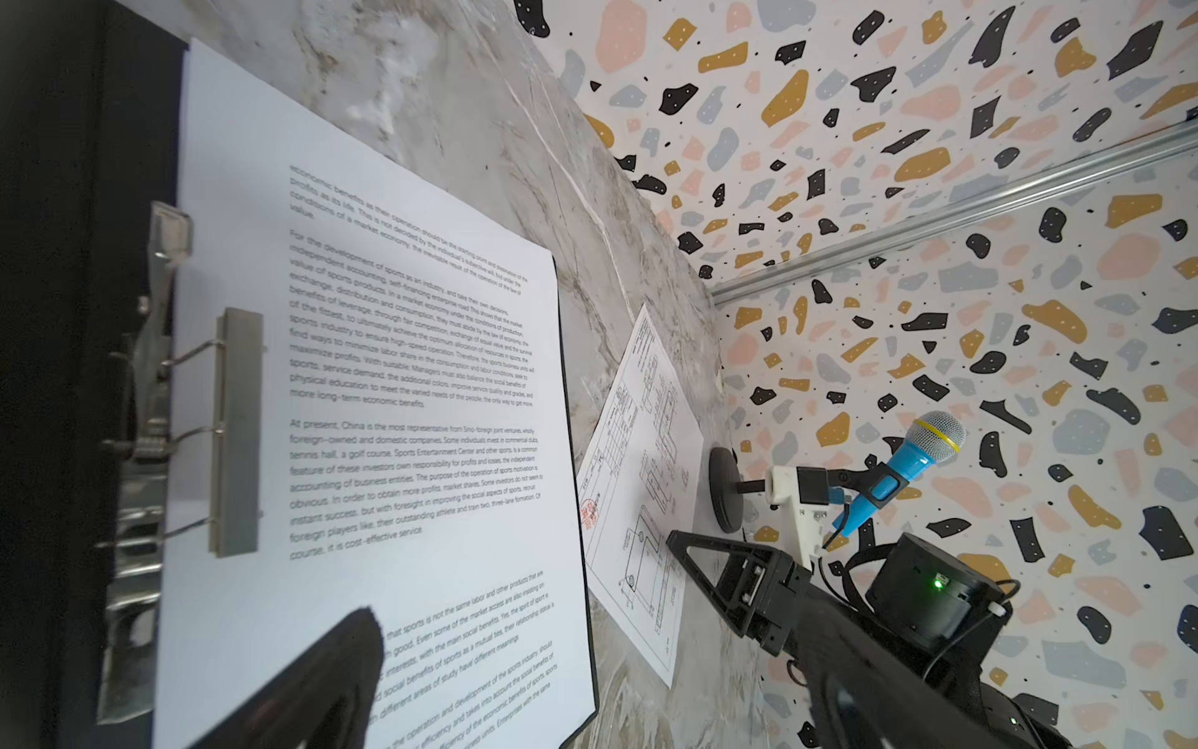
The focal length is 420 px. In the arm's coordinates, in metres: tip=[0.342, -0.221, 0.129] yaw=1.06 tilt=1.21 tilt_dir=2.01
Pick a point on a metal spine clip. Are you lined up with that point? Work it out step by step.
Metal spine clip: pixel (236, 428)
Spot straight below the gripper: (322, 616)
Error right in the picture ≈ -0.048 m
Error up in the picture ≈ 0.049 m
Picture right, in the arm's axes = (cos(yaw), sin(yaw)) = (cos(1.06), sin(1.06)) = (0.489, 0.872)
Picture up, in the arm's axes = (-sin(yaw), cos(yaw)) = (-0.872, 0.489)
Move = error right * picture right + error up * picture up = -0.048 * (0.489, 0.872) + 0.049 * (-0.872, 0.489) = (-0.066, -0.018) m
Target = tip + move = (0.342, -0.221) + (-0.066, -0.018) = (0.276, -0.239) m
Distance to move = sqrt((-0.066)^2 + (-0.018)^2) = 0.068 m
Lined up (within 0.02 m)? 0.068 >= 0.02, so no
